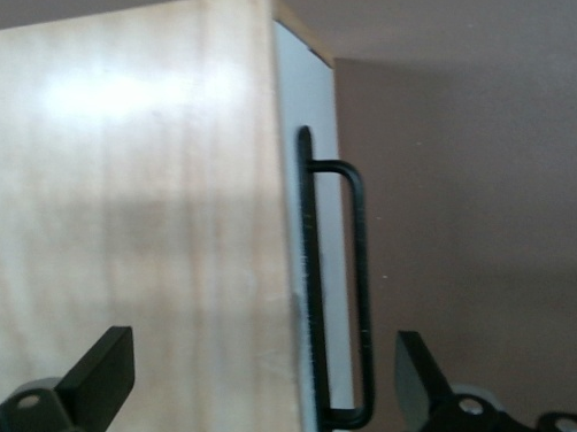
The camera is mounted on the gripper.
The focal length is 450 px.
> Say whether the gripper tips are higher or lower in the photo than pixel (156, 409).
The gripper tips are higher in the photo.
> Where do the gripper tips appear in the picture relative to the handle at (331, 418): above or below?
The gripper tips appear above the handle at (331, 418) in the picture.
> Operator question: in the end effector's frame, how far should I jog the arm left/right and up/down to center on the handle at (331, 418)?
Move the gripper 32 millimeters to the right and 79 millimeters down.
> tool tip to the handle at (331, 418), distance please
About 120 millimeters from the handle at (331, 418).
